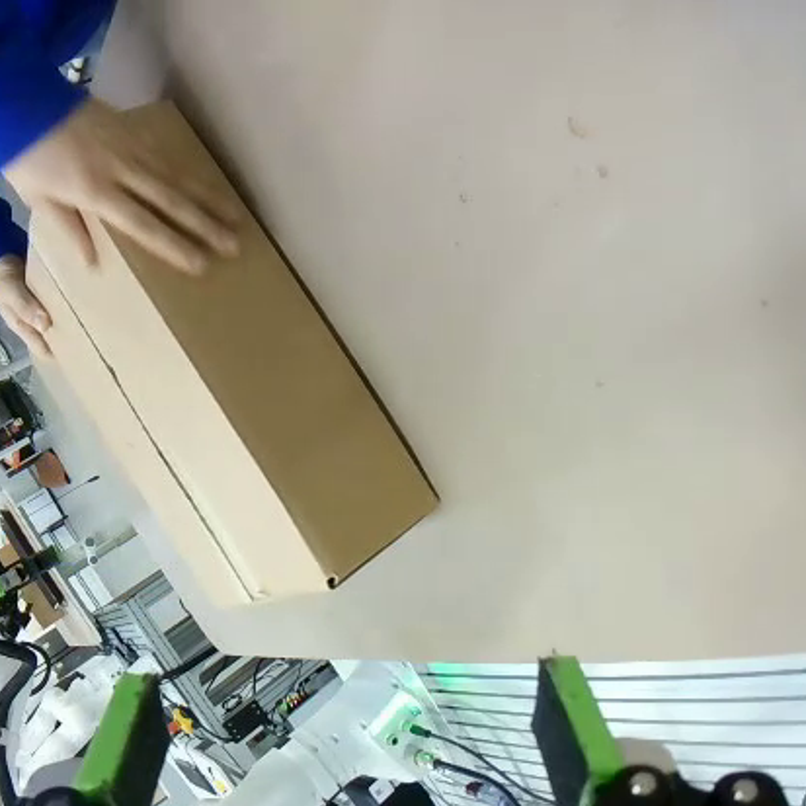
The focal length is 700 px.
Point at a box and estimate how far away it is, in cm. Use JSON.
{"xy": [221, 389], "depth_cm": 42.0}
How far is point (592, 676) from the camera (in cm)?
65.8
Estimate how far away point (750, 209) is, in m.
0.226
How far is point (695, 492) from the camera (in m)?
0.316
